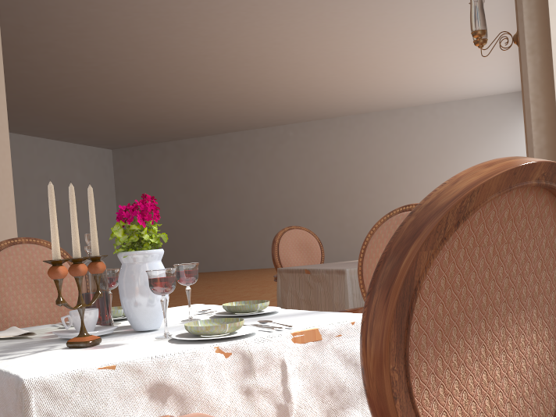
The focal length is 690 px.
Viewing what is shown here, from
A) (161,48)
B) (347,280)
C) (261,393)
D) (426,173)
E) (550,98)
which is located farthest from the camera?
(426,173)

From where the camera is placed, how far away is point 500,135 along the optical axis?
17.9 meters

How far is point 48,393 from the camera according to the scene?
3.39ft

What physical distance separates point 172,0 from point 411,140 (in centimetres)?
1078

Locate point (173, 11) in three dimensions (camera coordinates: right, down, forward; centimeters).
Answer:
(-141, -265, 941)

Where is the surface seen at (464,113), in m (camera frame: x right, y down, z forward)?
(4.75, -2.41, 18.16)

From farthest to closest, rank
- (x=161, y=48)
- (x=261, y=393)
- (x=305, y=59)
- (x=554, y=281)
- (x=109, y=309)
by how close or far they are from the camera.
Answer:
(x=305, y=59) > (x=161, y=48) > (x=109, y=309) > (x=261, y=393) > (x=554, y=281)

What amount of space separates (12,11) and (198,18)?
2.48 metres

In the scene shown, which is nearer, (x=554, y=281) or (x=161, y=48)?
(x=554, y=281)

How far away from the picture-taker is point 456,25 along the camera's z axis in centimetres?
1138

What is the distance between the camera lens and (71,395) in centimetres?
105

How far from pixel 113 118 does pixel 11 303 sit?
582 inches

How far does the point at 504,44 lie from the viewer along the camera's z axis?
12.9 metres

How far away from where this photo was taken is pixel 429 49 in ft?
41.9

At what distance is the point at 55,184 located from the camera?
61.0 feet

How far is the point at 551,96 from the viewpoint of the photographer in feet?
13.2

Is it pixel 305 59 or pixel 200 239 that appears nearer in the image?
pixel 305 59

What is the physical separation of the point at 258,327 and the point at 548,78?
3210mm

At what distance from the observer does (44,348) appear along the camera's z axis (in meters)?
1.34

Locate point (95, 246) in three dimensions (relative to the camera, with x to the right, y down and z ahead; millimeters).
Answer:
(-372, 77, 1395)

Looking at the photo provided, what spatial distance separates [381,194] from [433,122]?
7.39ft

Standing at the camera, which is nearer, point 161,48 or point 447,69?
point 161,48

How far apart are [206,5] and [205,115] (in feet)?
25.9
